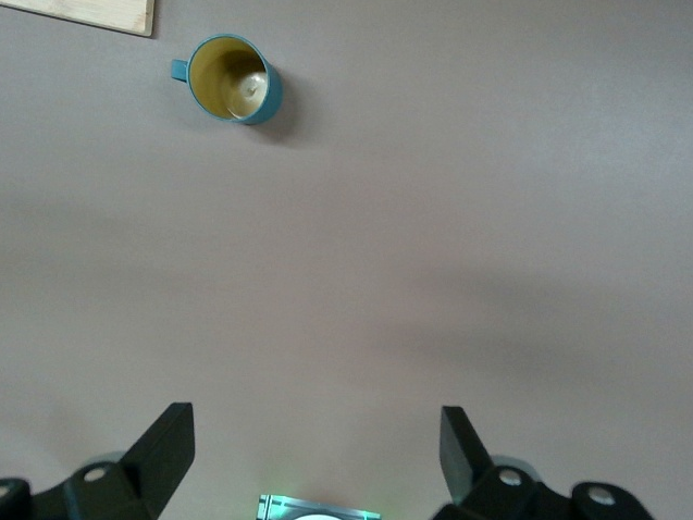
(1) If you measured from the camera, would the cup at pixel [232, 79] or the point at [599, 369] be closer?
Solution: cup at pixel [232, 79]
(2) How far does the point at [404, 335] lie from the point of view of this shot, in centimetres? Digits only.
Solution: 58.3
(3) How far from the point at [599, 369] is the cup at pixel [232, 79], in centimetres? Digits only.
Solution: 62.3
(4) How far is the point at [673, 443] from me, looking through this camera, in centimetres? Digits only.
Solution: 61.0
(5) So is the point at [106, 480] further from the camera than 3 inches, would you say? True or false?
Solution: true
